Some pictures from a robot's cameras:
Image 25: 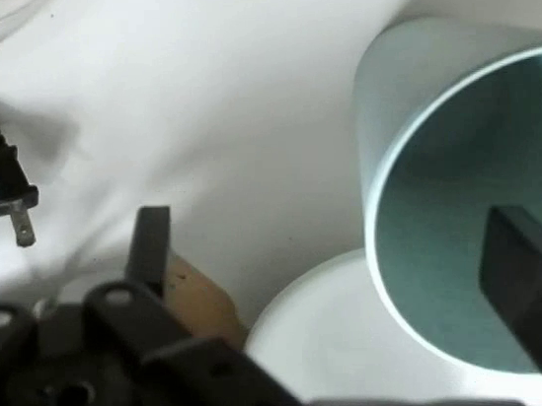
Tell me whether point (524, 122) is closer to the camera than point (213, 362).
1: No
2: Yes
1

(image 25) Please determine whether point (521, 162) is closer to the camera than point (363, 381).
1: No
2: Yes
2

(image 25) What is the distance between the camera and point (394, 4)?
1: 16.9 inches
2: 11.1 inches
2

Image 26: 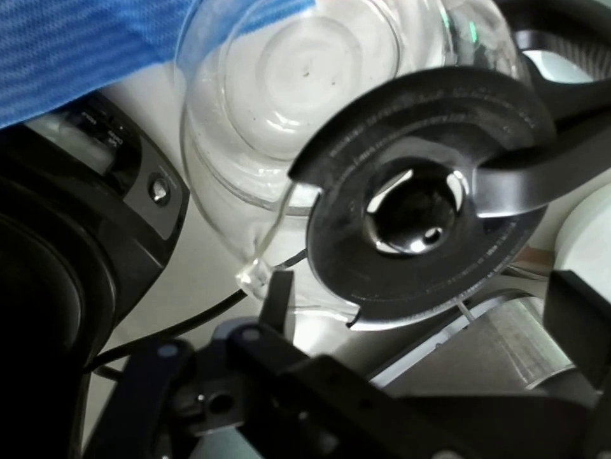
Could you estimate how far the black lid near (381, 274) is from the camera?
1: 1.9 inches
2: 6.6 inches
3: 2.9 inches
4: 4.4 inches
2

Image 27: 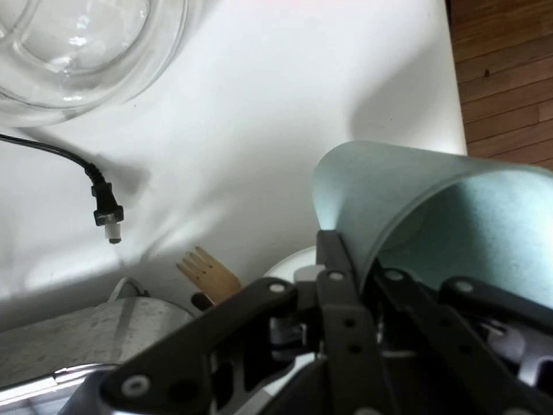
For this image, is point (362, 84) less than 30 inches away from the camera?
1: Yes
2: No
1

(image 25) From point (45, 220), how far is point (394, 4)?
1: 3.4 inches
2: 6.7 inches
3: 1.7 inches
2

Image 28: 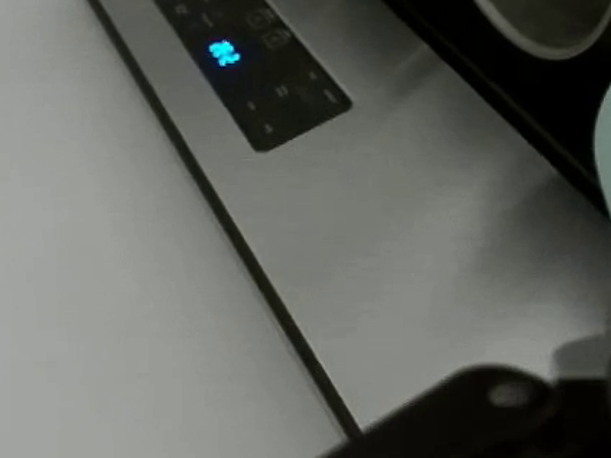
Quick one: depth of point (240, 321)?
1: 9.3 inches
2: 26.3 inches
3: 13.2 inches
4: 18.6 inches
2

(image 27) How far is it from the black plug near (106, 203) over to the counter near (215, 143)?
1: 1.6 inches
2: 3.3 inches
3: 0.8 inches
2

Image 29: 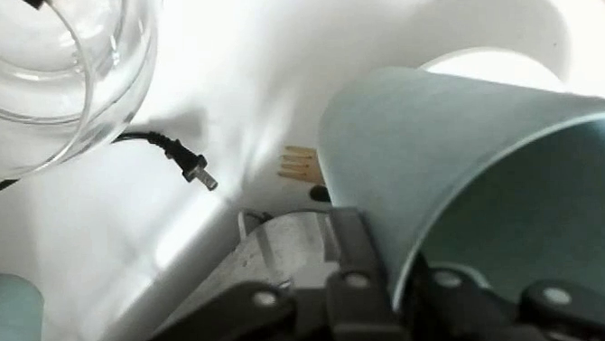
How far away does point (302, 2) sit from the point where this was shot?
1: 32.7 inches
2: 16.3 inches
2

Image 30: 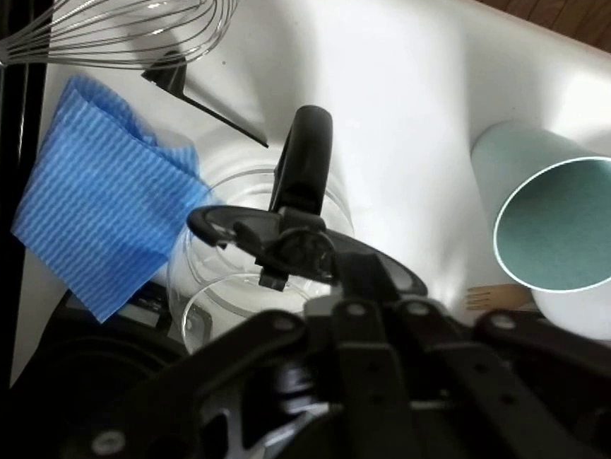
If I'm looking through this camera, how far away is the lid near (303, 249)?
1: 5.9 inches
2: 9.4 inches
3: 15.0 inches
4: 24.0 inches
2

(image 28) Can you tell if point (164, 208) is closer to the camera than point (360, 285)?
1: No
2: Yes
1

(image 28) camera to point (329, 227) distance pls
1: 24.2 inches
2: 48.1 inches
1

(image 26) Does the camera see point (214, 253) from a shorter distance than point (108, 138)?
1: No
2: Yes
1

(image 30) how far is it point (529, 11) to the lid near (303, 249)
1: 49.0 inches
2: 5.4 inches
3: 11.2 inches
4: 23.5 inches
1

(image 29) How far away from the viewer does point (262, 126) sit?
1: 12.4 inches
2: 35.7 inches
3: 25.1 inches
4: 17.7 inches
4

